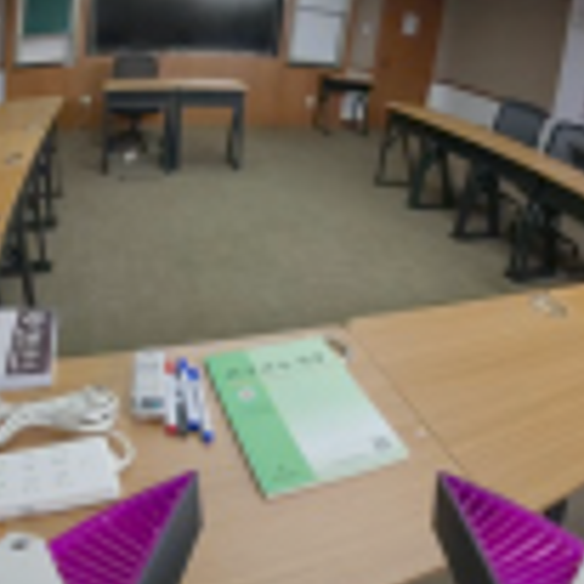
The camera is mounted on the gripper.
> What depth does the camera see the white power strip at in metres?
0.50
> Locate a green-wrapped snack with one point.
Not in view
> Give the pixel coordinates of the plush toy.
Not in the image
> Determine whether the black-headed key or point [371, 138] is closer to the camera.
Not in view
